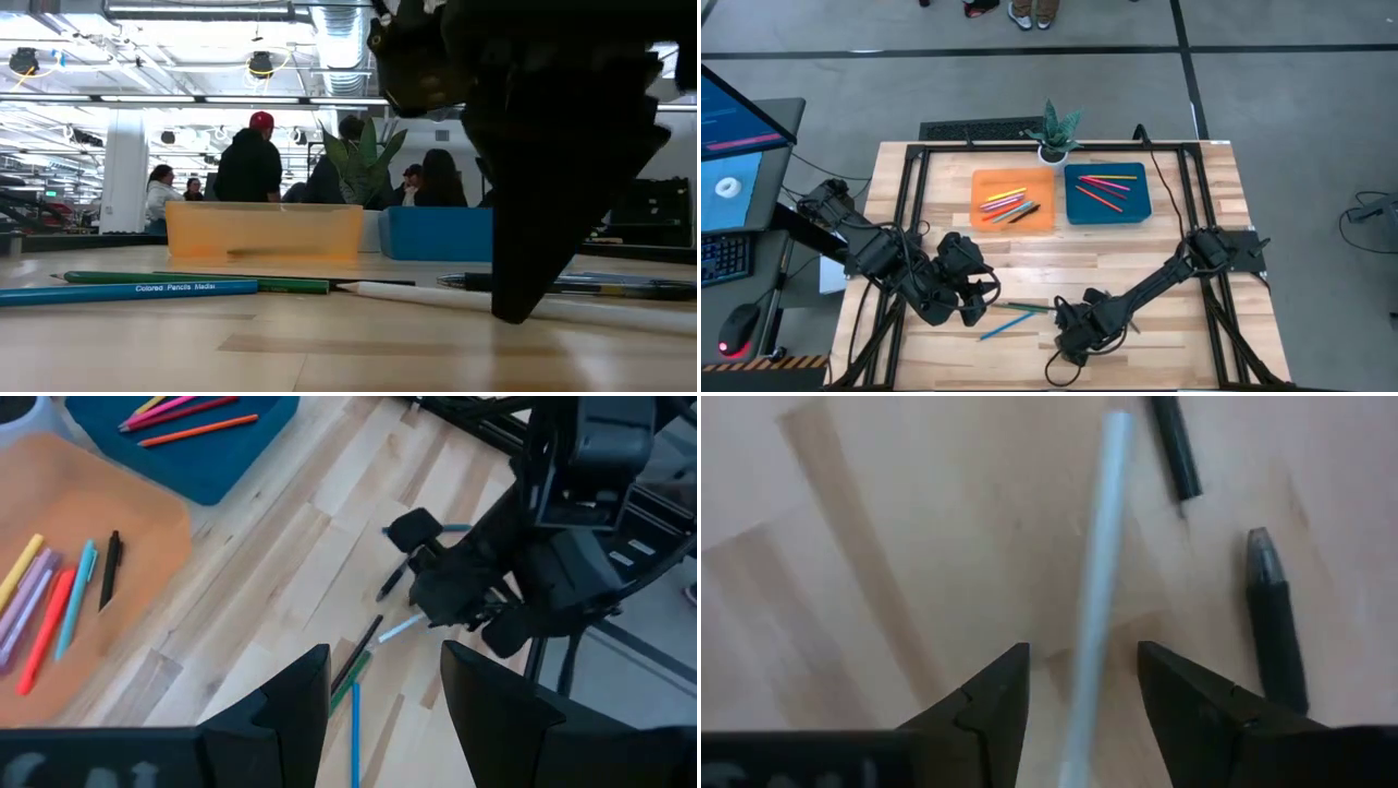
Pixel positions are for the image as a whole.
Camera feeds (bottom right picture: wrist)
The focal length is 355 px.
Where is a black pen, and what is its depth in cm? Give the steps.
Pixel: (1276, 631)
Edge pixels: (1252, 626), (1293, 619)
Size in the image = √((1293 - 1252)² + (626 - 619)²) = 42 px
Real size ≈ 1.1 cm
Depth = focal length × real size / size in the image = 355 × 1.1 / 42 = 9.3 cm
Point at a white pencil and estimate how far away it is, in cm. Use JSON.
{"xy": [1098, 582], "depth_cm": 10.8}
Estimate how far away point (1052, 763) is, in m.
0.115
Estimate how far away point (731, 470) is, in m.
0.108
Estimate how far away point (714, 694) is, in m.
0.117
